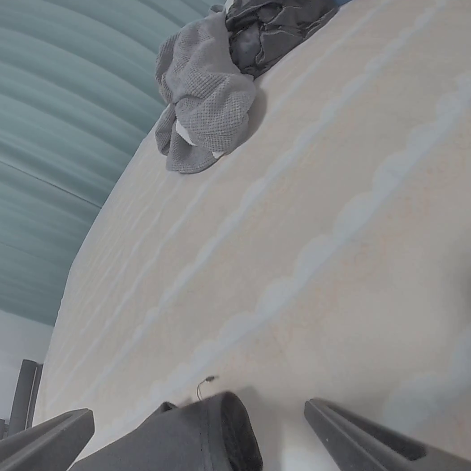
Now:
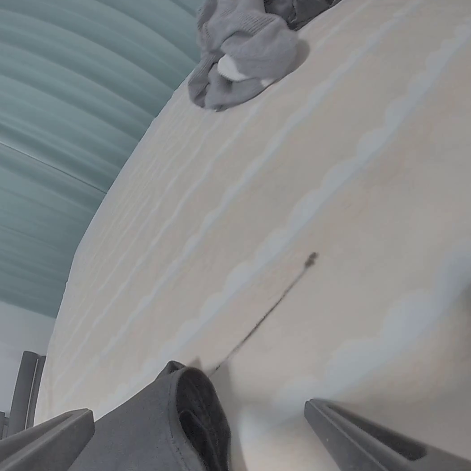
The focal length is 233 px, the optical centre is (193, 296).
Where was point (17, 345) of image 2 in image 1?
[17, 354]
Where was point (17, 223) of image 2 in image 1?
[15, 236]
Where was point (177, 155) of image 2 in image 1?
[145, 211]
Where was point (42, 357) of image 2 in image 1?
[40, 365]
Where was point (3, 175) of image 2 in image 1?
[0, 191]
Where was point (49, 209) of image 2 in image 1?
[46, 223]
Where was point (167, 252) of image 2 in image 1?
[123, 331]
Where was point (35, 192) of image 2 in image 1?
[32, 206]
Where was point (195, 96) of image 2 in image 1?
[162, 147]
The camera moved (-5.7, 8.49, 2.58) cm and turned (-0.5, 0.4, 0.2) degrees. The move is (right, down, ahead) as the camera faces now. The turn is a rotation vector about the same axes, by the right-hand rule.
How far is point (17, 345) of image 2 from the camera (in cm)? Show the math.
Match in image 1: (17, 354)
Lens distortion: too large to triangulate
Estimated depth ≈ 193.5 cm
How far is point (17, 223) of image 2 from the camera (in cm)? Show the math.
Match in image 1: (15, 236)
Lens distortion: too large to triangulate
Estimated depth ≈ 147.9 cm
